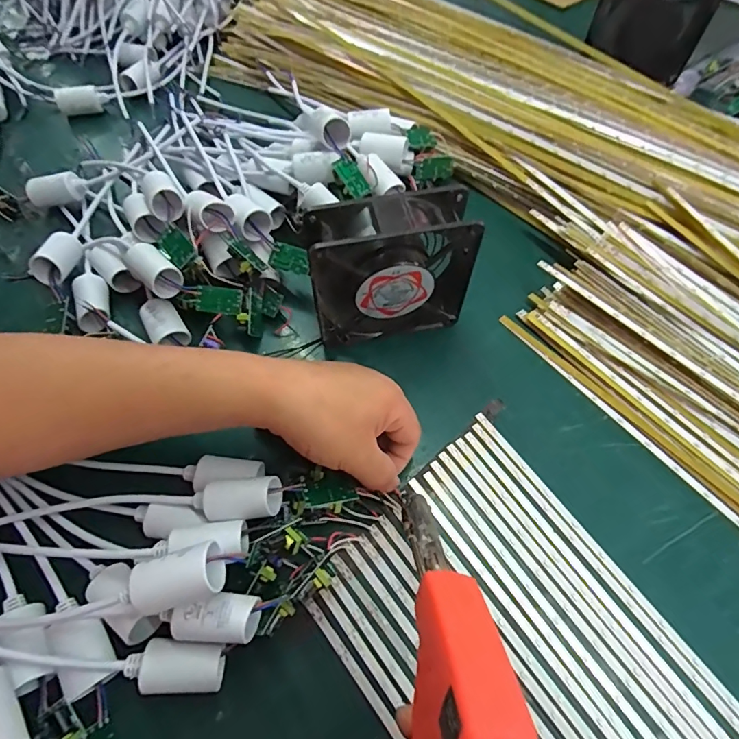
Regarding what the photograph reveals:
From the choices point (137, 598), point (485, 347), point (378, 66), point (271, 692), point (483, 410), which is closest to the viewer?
point (137, 598)

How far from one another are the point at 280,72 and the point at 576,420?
20.54 inches

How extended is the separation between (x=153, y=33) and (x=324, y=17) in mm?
217

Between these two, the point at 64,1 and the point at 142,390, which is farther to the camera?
the point at 64,1

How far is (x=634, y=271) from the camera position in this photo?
1.232 feet

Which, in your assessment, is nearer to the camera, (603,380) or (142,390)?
(142,390)

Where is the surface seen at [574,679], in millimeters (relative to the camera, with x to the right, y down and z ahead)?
(126, 190, 289)

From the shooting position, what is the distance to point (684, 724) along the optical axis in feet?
0.905

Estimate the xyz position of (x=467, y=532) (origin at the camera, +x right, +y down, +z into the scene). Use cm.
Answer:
(6.8, 11.3, 32.8)

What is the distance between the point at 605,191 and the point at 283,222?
0.309 metres

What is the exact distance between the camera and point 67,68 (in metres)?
0.640

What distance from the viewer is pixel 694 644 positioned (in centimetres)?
29.7

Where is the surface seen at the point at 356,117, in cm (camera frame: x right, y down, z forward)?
(-1.3, -25.2, 47.0)

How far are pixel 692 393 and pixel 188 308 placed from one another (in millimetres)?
416

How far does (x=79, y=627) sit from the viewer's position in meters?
0.283

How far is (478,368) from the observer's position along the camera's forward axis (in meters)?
0.397

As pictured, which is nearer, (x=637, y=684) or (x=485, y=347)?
(x=637, y=684)

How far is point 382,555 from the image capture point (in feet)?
1.050

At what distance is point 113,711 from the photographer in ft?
0.902

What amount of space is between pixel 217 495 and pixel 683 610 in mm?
310

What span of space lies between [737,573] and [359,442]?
27.3 centimetres

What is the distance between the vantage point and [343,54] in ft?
1.815

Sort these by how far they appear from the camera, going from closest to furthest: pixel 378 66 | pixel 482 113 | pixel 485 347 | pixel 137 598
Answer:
pixel 137 598
pixel 485 347
pixel 482 113
pixel 378 66
